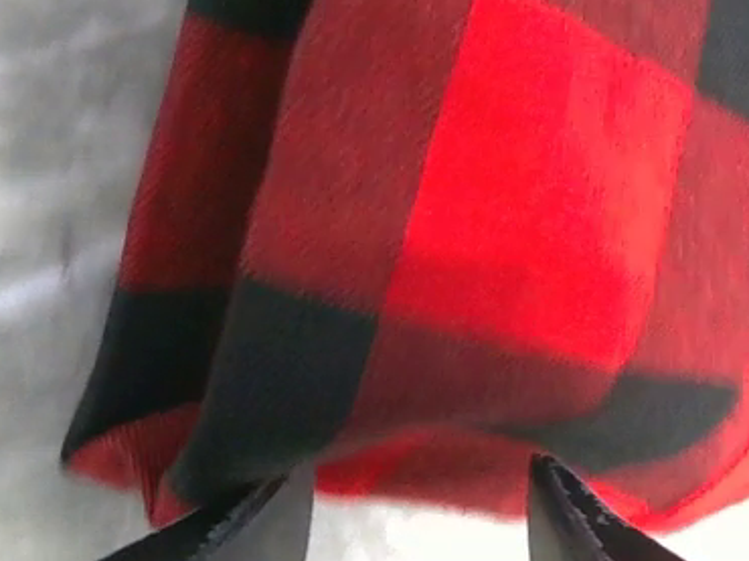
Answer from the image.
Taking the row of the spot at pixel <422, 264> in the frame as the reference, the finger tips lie below it.
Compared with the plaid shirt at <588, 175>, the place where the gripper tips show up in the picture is lower.
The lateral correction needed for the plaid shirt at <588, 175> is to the right.
